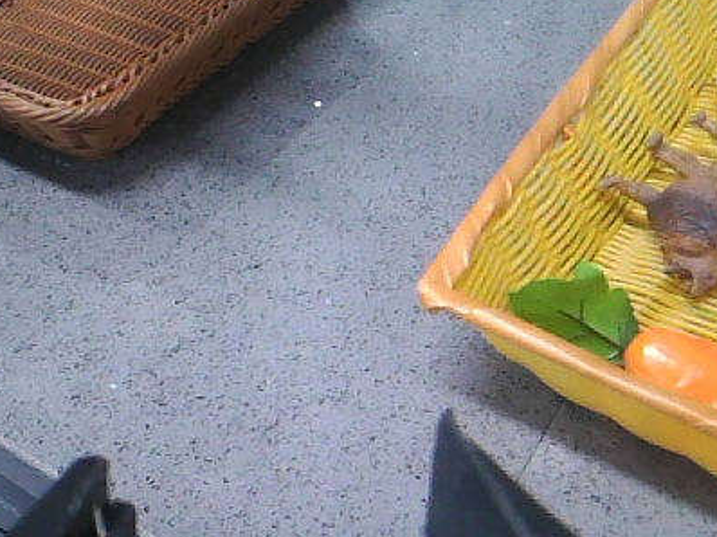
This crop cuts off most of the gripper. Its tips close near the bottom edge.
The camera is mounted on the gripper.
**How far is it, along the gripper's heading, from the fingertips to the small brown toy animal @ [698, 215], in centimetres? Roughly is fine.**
~30 centimetres

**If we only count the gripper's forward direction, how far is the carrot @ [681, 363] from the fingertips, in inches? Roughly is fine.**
~9 inches

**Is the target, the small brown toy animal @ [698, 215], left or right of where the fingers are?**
right

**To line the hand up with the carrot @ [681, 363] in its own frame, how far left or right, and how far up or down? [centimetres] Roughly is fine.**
16 centimetres right; 8 centimetres down

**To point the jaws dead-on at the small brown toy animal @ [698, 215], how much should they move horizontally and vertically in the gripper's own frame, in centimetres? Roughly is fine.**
20 centimetres right; 5 centimetres down

